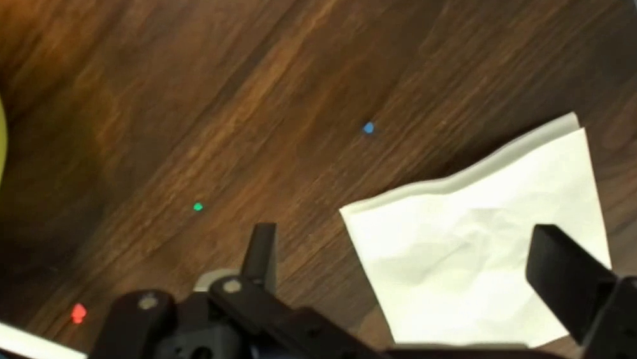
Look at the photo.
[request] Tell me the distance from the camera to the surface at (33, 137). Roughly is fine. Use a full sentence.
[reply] The estimated depth of the surface at (33, 137) from the camera is 22 centimeters.
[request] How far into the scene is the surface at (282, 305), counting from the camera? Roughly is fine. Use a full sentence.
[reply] Looking through the camera, the surface at (282, 305) is about 10 centimeters away.
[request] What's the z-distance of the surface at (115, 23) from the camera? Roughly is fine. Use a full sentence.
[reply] The estimated depth of the surface at (115, 23) from the camera is 20 centimeters.
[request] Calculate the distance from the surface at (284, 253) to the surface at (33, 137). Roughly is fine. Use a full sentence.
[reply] From the surface at (284, 253) to the surface at (33, 137) it is 13 centimeters.
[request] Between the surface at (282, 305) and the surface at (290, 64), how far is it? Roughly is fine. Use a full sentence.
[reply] In the real scene, the surface at (290, 64) and the surface at (282, 305) are separated by 13 centimeters, point to point.
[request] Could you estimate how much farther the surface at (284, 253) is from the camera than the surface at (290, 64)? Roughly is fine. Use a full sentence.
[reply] In this image, the surface at (284, 253) is behind the surface at (290, 64) by roughly 3 centimeters.
